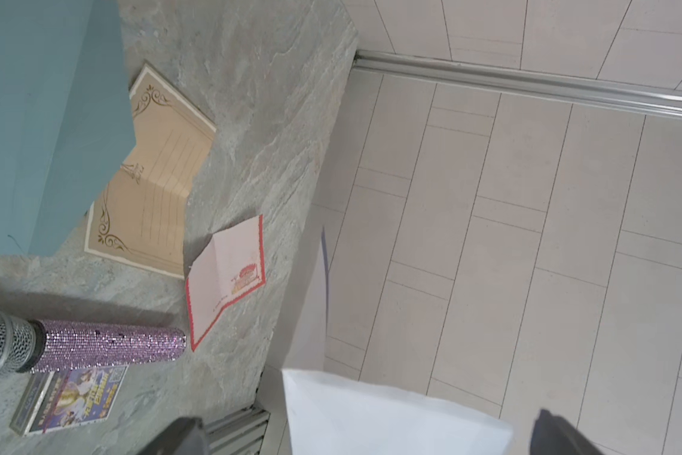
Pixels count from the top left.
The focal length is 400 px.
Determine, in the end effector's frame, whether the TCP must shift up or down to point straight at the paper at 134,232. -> down
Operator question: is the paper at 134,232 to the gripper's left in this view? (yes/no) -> yes
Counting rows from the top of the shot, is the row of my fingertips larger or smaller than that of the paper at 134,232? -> larger
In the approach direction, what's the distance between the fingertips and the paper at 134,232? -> 11.3 inches
